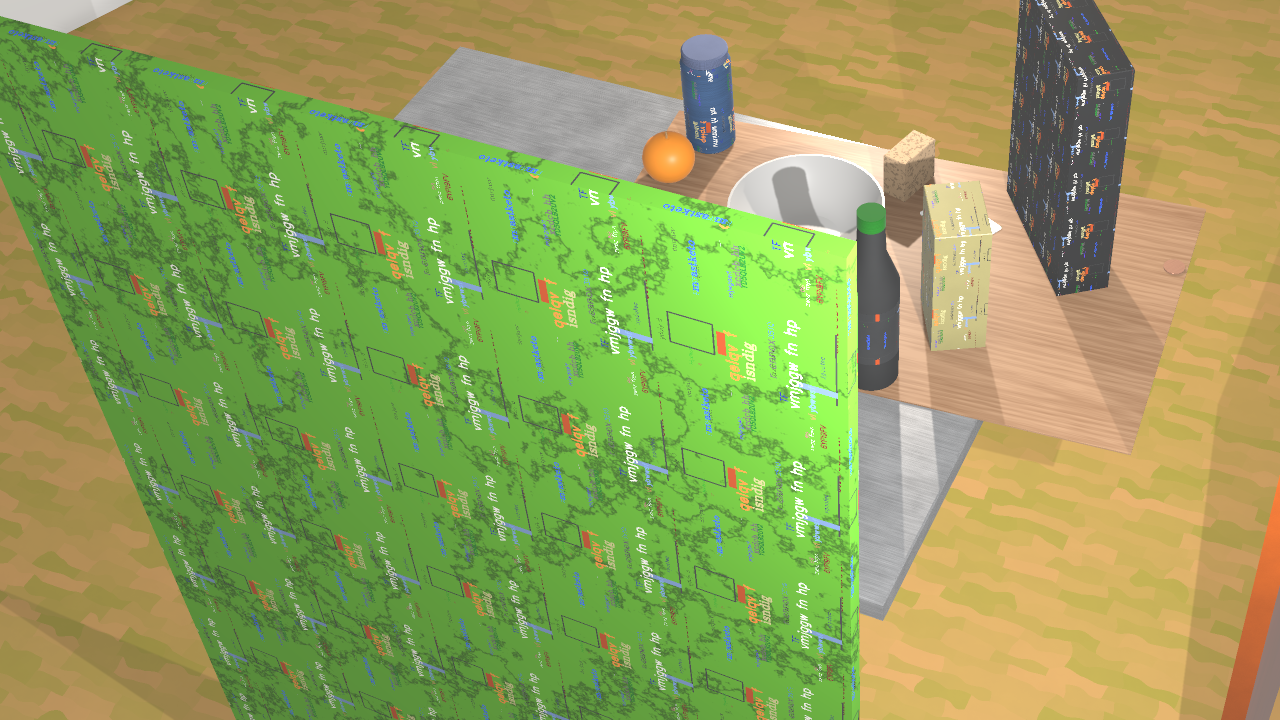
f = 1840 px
Depth estimate for the jar near (707, 93), please.
a. 31.0 ft
b. 15.1 ft
c. 7.4 ft
d. 63.7 ft
Answer: c
Find out if the bottle near (876, 301) is farther than 3 ft from the camera
a. Yes
b. No
Answer: a
Checking: how far is point (728, 105) from my camera right now?
a. 7.4 ft
b. 11.4 ft
Answer: a
